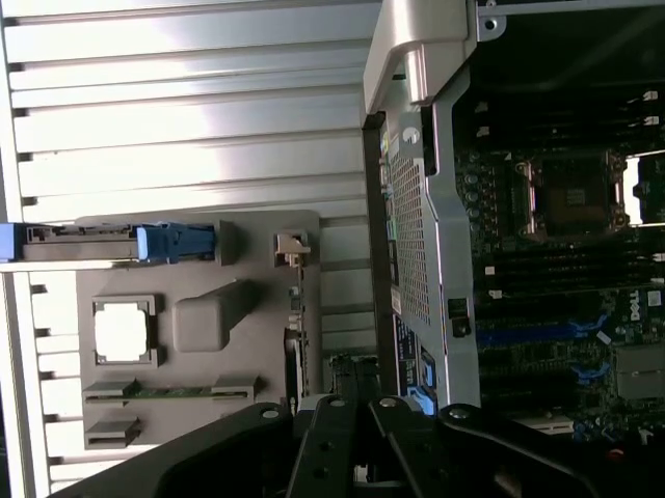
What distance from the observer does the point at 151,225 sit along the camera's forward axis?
221mm

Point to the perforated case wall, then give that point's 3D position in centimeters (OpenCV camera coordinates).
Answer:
(410,228), at (5.1, -1.6, 26.2)

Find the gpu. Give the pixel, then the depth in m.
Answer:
[295,353], 0.296 m

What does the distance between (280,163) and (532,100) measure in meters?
0.225

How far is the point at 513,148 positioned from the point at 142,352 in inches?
14.33

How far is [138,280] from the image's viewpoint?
0.363 m

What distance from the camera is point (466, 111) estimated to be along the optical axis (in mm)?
345

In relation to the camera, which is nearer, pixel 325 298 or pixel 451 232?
pixel 451 232

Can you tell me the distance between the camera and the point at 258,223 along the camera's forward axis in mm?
365

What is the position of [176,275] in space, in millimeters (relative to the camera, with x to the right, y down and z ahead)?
(-139, 19, 365)

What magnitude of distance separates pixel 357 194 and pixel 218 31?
19.3 centimetres

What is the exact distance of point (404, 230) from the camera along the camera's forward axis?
11.13 inches

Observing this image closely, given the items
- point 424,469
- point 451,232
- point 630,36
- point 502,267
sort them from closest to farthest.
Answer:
point 424,469 → point 451,232 → point 630,36 → point 502,267

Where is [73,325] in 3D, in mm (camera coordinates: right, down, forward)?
(-235, 65, 370)

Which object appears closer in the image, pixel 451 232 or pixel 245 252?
pixel 451 232

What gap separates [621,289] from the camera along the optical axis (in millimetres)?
356

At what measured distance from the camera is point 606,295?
1.169 ft

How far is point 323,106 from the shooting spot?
1.204 ft

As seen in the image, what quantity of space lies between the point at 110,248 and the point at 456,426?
19.3 centimetres
